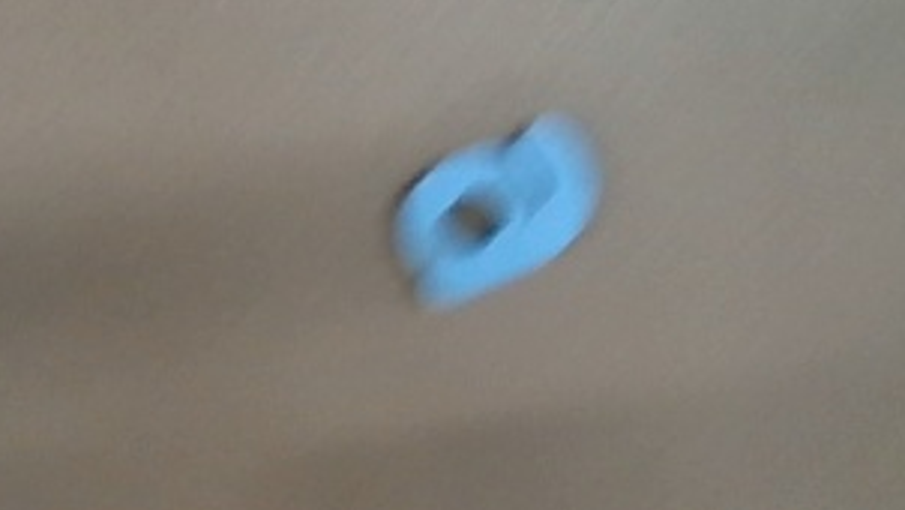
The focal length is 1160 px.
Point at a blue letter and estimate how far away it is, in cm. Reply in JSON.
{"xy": [495, 211], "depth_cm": 20.8}
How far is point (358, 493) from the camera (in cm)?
22.2
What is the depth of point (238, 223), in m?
0.215
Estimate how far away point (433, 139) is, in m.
0.212
